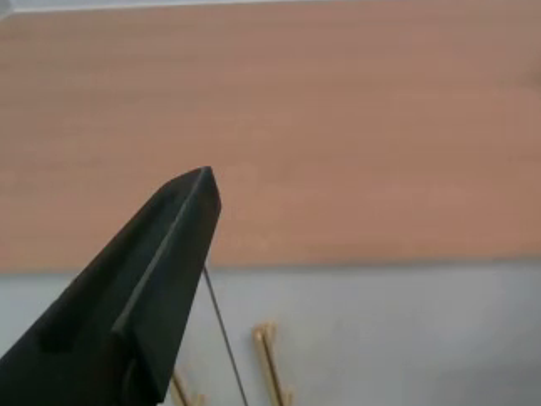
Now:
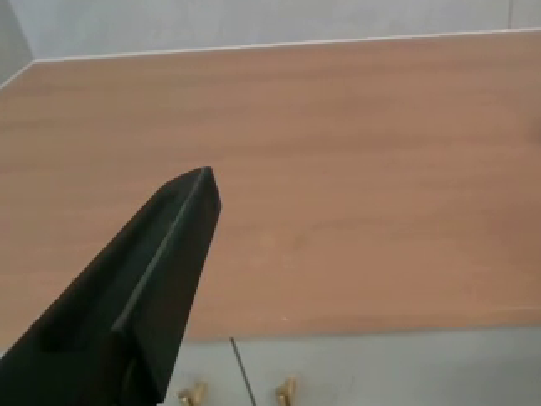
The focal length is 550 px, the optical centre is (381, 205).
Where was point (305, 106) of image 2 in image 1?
[295, 53]
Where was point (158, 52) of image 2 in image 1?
[143, 6]
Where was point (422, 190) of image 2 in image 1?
[418, 128]
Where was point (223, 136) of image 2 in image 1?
[207, 79]
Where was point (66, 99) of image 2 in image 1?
[42, 45]
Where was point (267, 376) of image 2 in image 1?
[243, 313]
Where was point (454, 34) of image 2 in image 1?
out of view
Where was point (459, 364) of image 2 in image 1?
[455, 304]
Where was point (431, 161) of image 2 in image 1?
[427, 103]
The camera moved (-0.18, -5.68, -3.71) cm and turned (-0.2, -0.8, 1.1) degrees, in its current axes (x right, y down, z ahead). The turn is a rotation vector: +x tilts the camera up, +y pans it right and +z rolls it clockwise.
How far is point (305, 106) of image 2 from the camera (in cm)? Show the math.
Same point in image 1: (295, 53)
Lens distortion: small
Without the rotation = (295, 53) rotated by (0.2, 0.8, -1.1) degrees = (300, 53)
Parallax in y = 53 − 106 = -53 px
Pixels from centre = 53 − 205 = -152 px
Depth = (focal length × move down − pixels from centre × move ahead) / parallax = (550 × (-5.68) − (-152) × (-3.71)) / (-53) = (-3124 − 563.92) / (-53) = -3687.92 / (-53) = 69.6 cm
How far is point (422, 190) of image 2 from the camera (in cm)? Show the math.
Same point in image 1: (418, 128)
Lens distortion: small
Without the rotation = (418, 128) rotated by (0.2, 0.8, -1.1) degrees = (424, 125)
Parallax in y = 125 − 190 = -65 px
Pixels from centre = 125 − 205 = -80 px
Depth = (focal length × move down − pixels from centre × move ahead) / parallax = (550 × (-5.68) − (-80) × (-3.71)) / (-65) = (-3124 − 296.8) / (-65) = -3420.8 / (-65) = 52.6 cm
